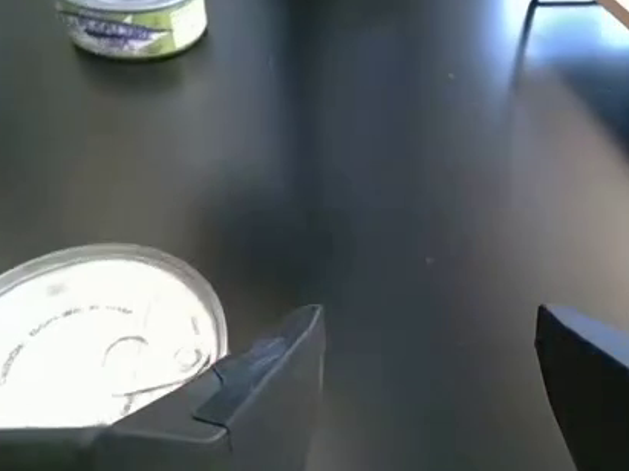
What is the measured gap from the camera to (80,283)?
0.583ft

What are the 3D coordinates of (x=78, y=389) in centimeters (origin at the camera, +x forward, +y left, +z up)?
(15.5, 6.8, -4.5)

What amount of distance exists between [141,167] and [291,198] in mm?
76

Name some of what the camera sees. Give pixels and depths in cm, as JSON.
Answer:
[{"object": "silver lid", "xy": [60, 344], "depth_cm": 16.4}]

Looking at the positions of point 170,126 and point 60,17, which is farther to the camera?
point 60,17

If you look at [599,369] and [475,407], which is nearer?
[599,369]

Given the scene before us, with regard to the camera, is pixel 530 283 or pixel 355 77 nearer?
pixel 530 283

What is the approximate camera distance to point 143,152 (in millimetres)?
271

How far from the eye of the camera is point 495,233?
24.0cm

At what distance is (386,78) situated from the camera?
0.326 metres

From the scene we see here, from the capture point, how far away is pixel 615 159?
281 mm

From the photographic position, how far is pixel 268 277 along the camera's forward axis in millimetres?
221

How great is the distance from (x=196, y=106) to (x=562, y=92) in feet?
0.789

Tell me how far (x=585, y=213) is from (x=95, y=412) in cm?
23.8

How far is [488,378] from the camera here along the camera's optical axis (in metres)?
0.190

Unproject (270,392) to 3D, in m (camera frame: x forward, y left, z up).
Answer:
(0.072, 0.006, -0.022)

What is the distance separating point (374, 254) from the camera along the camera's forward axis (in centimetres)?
23.0

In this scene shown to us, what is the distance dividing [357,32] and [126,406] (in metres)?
0.302
